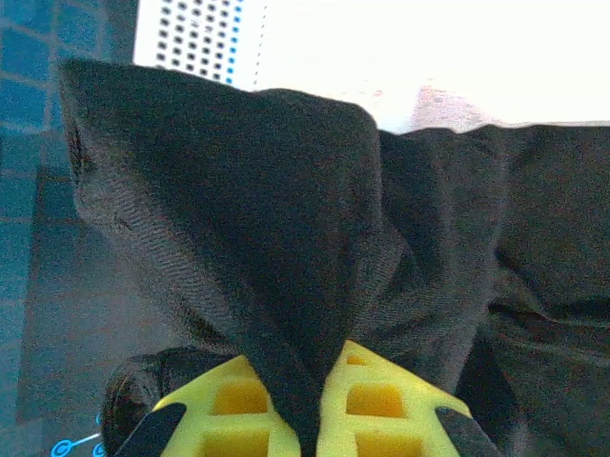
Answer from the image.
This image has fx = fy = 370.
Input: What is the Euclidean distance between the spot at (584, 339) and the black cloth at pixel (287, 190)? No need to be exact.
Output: Around 9 inches
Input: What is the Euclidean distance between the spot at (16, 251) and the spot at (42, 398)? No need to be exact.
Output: Around 5 inches
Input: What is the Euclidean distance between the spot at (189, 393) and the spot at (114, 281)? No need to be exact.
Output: Around 14 inches
